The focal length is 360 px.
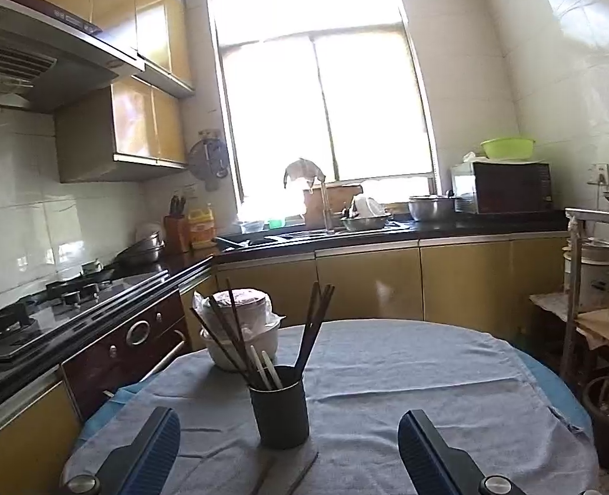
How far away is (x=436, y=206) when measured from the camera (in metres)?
1.724

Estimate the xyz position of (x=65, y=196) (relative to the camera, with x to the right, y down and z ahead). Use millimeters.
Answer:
(-1027, -268, 1328)

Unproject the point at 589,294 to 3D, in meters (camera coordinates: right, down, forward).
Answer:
(0.910, 0.097, 0.884)

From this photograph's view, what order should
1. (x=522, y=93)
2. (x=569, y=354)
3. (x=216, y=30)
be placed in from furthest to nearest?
(x=216, y=30), (x=522, y=93), (x=569, y=354)

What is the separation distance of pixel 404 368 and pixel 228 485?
0.406 m

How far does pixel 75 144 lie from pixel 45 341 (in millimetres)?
1042

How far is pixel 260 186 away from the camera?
6.813 ft

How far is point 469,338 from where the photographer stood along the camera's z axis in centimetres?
74.4

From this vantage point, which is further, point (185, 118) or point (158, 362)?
point (185, 118)

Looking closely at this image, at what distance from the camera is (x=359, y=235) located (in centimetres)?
142.9

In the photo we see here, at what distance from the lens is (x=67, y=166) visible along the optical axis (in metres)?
1.290

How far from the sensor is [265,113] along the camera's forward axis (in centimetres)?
201.7

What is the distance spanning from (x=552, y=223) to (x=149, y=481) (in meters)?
1.733

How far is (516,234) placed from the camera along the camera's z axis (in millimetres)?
1356

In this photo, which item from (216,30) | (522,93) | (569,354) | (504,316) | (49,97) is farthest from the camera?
(216,30)

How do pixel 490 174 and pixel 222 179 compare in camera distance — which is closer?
pixel 490 174

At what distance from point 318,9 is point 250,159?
3.521ft

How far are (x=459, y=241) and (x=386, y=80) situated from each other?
1.107 m

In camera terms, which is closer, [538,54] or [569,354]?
[569,354]

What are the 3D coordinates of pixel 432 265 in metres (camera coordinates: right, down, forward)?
(0.517, 0.061, 1.406)

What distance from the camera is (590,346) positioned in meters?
0.866

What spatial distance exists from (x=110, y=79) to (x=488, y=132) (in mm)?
1906

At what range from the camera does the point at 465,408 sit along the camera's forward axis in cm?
48.5
